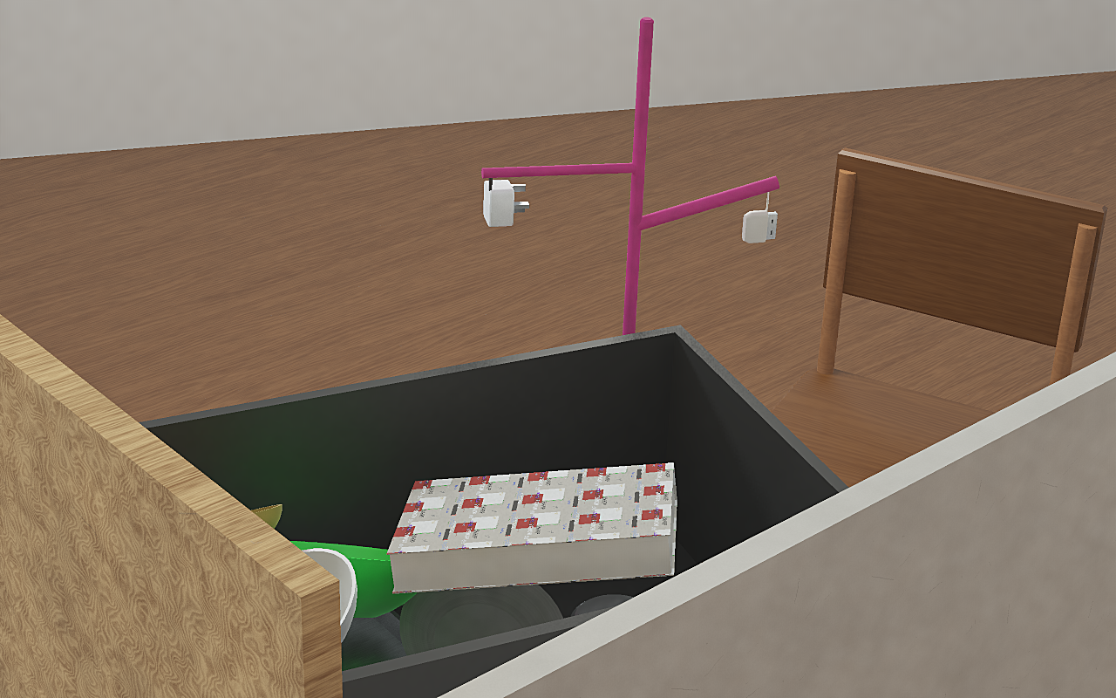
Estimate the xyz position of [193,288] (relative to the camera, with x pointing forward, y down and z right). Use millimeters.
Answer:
(4329, -140, -841)

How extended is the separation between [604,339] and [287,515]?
338mm

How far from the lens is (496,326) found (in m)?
4.21

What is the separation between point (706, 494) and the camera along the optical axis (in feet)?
5.87

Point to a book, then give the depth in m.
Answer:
(536, 529), 1.521 m

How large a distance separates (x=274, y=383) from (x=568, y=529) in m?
2.52

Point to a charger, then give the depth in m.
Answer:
[502, 202], 1.806 m

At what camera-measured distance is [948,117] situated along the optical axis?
214.50 inches

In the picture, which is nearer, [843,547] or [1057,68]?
[843,547]

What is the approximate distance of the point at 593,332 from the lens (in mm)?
4202

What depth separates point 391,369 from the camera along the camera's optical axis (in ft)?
13.20

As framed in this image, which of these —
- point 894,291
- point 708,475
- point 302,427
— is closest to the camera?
point 302,427

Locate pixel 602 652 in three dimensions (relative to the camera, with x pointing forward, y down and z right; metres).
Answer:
(0.953, 0.154, 0.022)

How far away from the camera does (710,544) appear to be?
5.906 feet

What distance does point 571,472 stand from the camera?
5.356 feet

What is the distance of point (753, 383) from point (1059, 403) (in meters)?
2.84

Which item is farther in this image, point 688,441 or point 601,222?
point 601,222

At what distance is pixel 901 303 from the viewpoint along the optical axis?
118.45 inches

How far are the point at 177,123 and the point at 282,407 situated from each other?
3542mm
